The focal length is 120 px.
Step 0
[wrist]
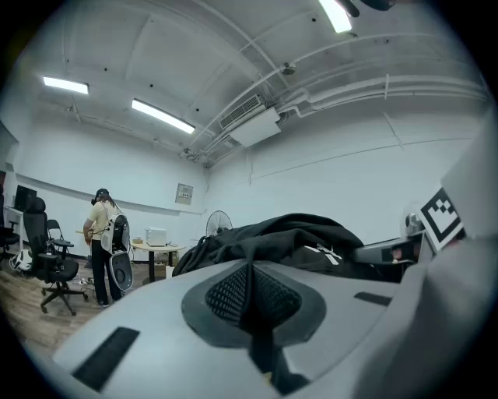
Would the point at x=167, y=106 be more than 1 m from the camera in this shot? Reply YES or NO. YES
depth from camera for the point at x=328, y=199 approximately 1.5 m
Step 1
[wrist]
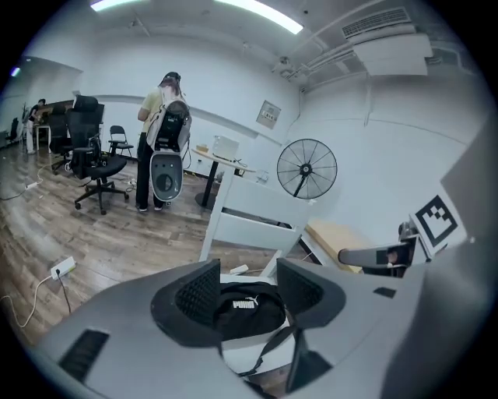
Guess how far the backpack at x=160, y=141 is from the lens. approximately 0.9 m
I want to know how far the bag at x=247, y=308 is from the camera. approximately 0.3 m
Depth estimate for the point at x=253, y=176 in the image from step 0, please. approximately 2.5 m
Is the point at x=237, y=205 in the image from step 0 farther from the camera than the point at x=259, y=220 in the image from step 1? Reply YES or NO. YES
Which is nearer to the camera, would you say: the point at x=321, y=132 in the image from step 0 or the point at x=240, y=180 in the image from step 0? the point at x=321, y=132 in the image from step 0
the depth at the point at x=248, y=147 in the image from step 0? approximately 2.7 m
